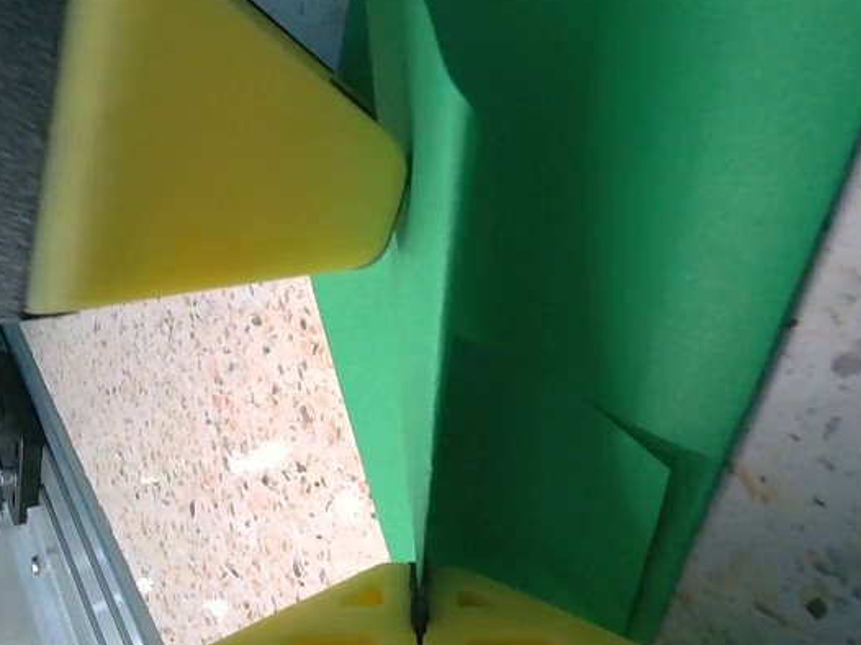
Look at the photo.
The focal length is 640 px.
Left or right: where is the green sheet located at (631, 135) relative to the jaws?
Right, as far as I can tell.
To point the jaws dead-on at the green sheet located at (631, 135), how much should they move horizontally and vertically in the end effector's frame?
Move the gripper 2.5 cm to the right and 6.2 cm up.
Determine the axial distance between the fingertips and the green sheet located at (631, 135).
Still 1.5 cm.
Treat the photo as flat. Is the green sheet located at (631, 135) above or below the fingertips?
The green sheet located at (631, 135) appears above the fingertips in the photo.
